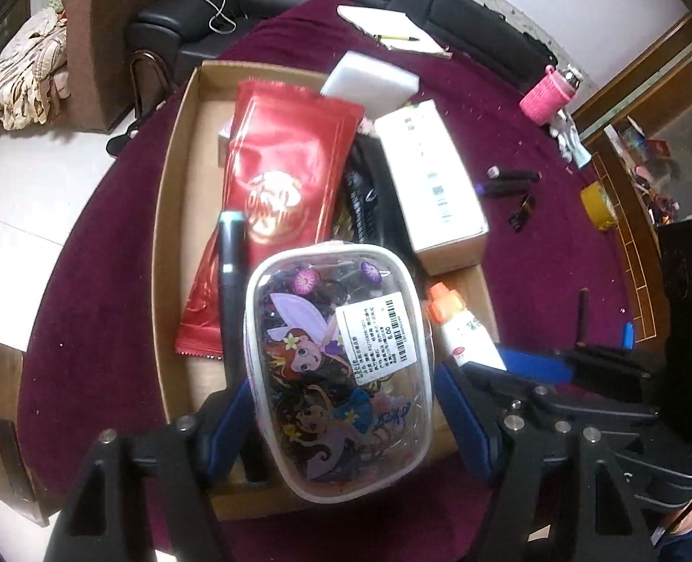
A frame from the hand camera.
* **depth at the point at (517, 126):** 44.5 cm
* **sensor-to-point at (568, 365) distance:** 12.5 cm
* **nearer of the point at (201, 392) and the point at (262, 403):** the point at (262, 403)
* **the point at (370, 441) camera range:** 9.6 cm
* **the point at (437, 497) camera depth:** 16.9 cm
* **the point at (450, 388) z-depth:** 9.6 cm
